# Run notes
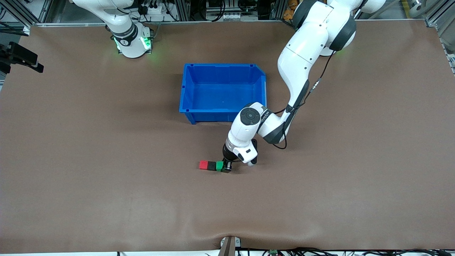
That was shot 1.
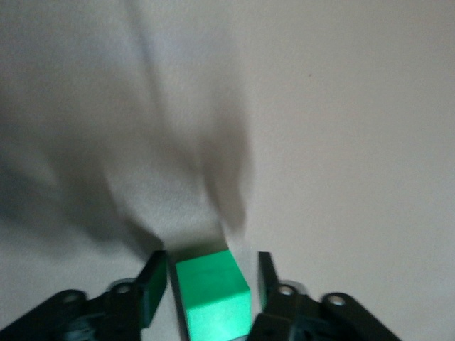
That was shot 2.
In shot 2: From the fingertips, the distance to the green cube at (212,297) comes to 0.029 m.
